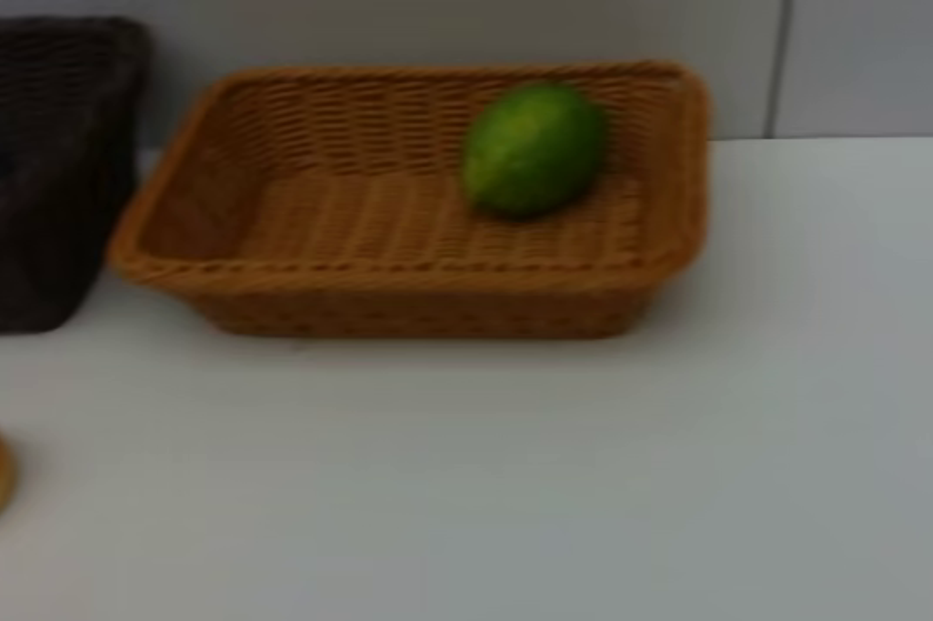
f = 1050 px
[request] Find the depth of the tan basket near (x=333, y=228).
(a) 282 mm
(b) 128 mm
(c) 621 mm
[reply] (c)
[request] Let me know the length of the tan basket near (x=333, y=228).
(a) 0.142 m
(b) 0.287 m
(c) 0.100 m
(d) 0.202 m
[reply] (b)
